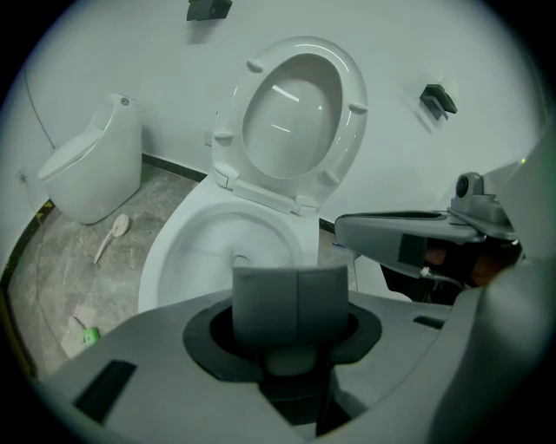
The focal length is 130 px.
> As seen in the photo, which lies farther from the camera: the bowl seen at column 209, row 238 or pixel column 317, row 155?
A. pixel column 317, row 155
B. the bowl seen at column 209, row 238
B. the bowl seen at column 209, row 238
